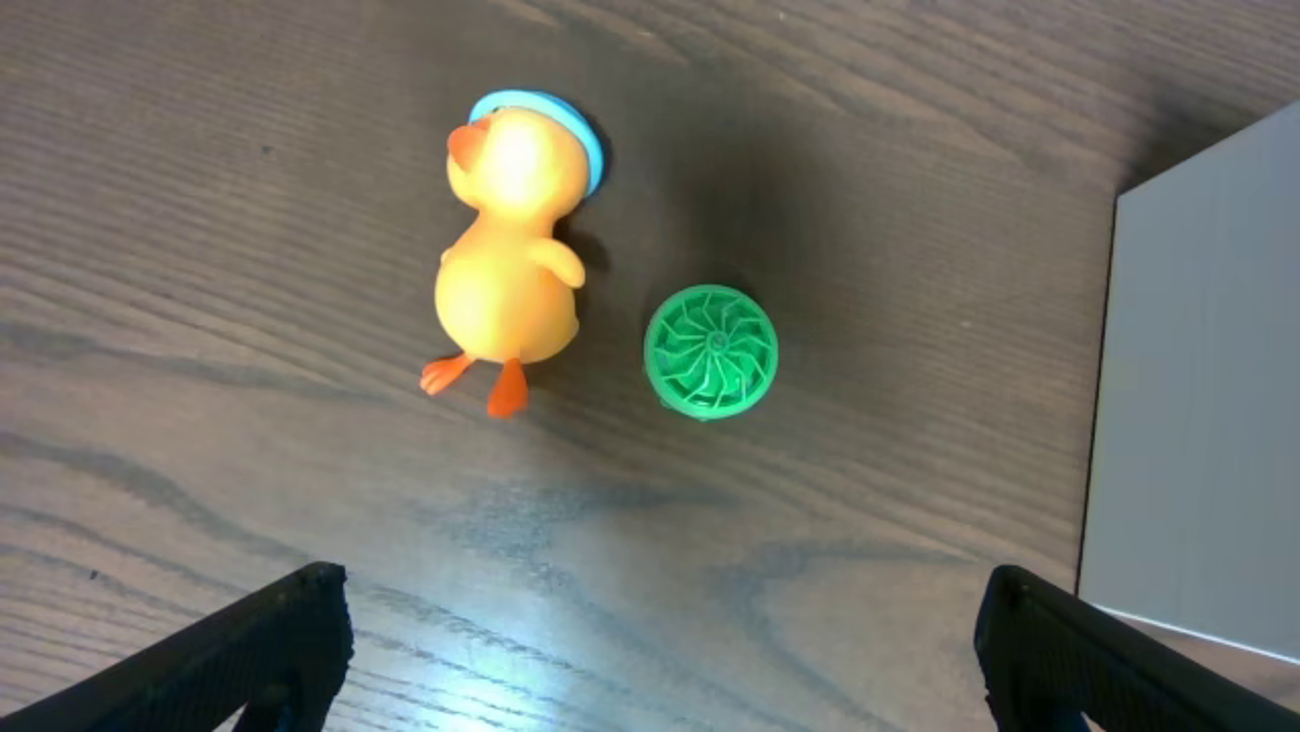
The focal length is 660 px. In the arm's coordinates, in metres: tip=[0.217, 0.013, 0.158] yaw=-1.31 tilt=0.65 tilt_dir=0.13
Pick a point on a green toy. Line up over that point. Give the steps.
Green toy: pixel (711, 336)
Spot straight below the gripper: (609, 532)
Gap right in the picture ≈ 0.035 m
Gap up in the picture ≈ 0.073 m
Picture right, in the arm's axes = (cos(yaw), sin(yaw)) = (cos(-1.31), sin(-1.31)) = (0.258, -0.966)
Picture up, in the arm's axes = (-sin(yaw), cos(yaw)) = (0.966, 0.258)
Move = gap right × picture right + gap up × picture up = 0.035 × (0.258, -0.966) + 0.073 × (0.966, 0.258) = (0.080, -0.015) m
Goal = tip + move = (0.217, 0.013) + (0.080, -0.015) = (0.297, -0.002) m
Length of the move = √(0.080² + (-0.015)²) = 0.081 m
Lined up already (within 0.02 m)? 0.081 ≥ 0.02, so no
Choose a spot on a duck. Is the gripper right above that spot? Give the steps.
Duck: pixel (525, 155)
Spot straight below the gripper: (609, 532)
Gap right in the picture ≈ -0.035 m
Gap up in the picture ≈ 0.133 m
Picture right, in the arm's axes = (cos(yaw), sin(yaw)) = (cos(-1.31), sin(-1.31)) = (0.258, -0.966)
Picture up, in the arm's axes = (-sin(yaw), cos(yaw)) = (0.966, 0.258)
Move = gap right × picture right + gap up × picture up = -0.035 × (0.258, -0.966) + 0.133 × (0.966, 0.258) = (0.119, 0.068) m
Goal = tip + move = (0.217, 0.013) + (0.119, 0.068) = (0.336, 0.081) m
Length of the move = √(0.119² + 0.068²) = 0.137 m
Lined up (within 0.02 m)? 0.137 ≥ 0.02, so no
